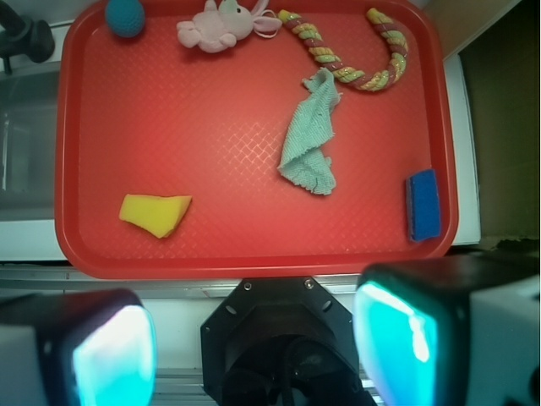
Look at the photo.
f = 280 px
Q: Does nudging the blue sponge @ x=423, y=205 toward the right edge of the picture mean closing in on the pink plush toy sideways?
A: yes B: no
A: B
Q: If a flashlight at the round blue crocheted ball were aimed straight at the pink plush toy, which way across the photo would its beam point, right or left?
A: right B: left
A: A
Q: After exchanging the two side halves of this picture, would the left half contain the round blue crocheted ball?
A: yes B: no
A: B
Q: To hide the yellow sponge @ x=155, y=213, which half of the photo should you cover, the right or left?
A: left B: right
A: A
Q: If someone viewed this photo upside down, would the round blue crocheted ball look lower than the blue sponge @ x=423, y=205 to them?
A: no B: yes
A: B
